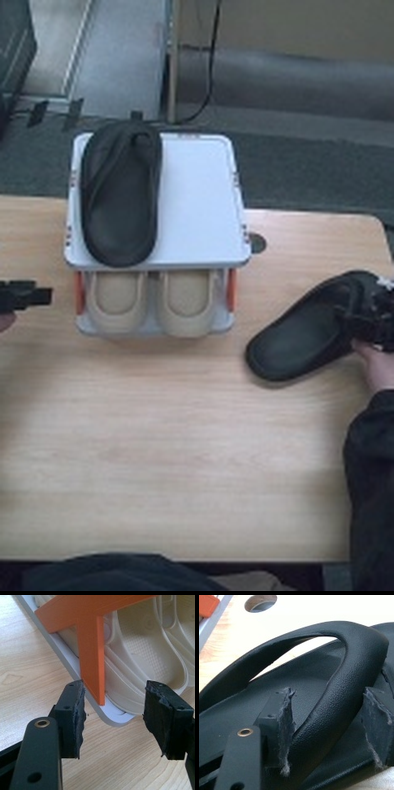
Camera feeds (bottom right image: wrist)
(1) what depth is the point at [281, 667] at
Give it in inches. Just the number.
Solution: 7.3
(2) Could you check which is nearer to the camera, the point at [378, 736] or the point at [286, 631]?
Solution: point at [378, 736]
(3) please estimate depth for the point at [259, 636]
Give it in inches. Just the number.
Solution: 8.8
